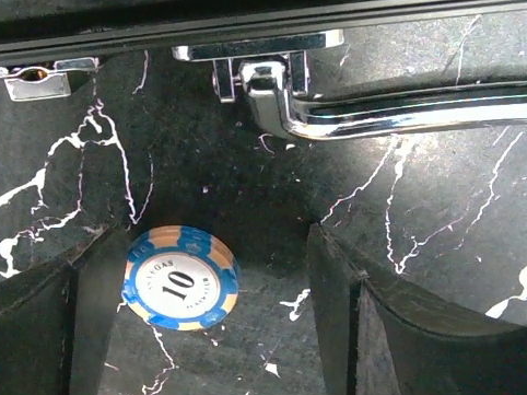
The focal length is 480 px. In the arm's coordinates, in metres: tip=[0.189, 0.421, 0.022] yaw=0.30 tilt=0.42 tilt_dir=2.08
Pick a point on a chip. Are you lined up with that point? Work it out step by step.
Chip: pixel (182, 271)
Spot straight below the gripper: (215, 228)
Offset right in the image ~ -0.010 m
Offset up in the image ~ -0.014 m
Image right, in the arm's axes = (cos(yaw), sin(yaw)) = (cos(0.30), sin(0.30)) = (0.955, 0.296)
Image up, in the arm's axes = (-sin(yaw), cos(yaw)) = (-0.296, 0.955)
Move = offset right * image right + offset up * image up = -0.010 * (0.955, 0.296) + (-0.014) * (-0.296, 0.955) = (-0.005, -0.016) m
Goal = tip + move = (0.189, 0.421) + (-0.005, -0.016) = (0.184, 0.405) m
Length of the move = sqrt((-0.005)**2 + (-0.016)**2) = 0.017 m
Lined up (within 0.02 m)? 0.017 < 0.02, so yes
